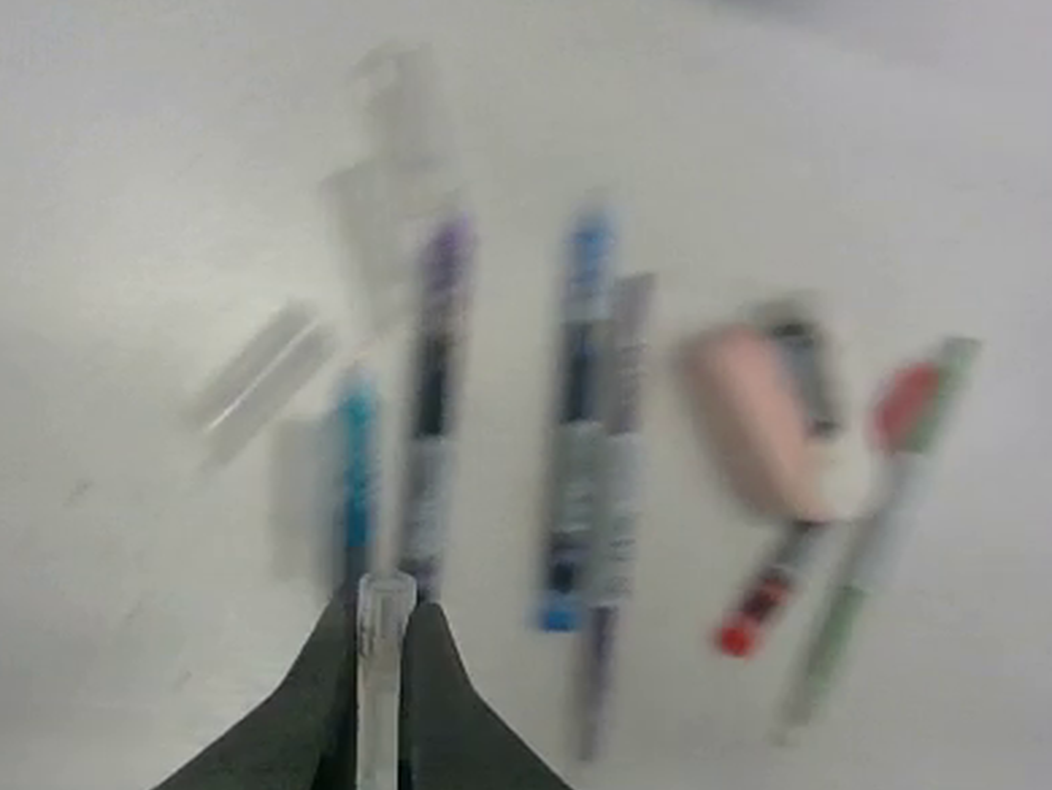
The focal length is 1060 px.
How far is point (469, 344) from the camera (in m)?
0.281
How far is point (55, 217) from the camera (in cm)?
23.9
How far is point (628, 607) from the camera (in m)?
0.305
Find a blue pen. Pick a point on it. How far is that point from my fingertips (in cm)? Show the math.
Where the fingertips would meet: pixel (377, 686), depth ≈ 14.8 cm
Blue pen: pixel (590, 239), depth ≈ 29.1 cm
Ahead = object depth − fingertip depth = 29.1 − 14.8 = 14.3 cm
Right of the fingertips ≈ 5.1 cm
Down from the fingertips ≈ -10.0 cm
Total distance = √(ahead² + right² + down²) = √(14.3² + 5.1² + (-10.0)²) = 18.2 cm
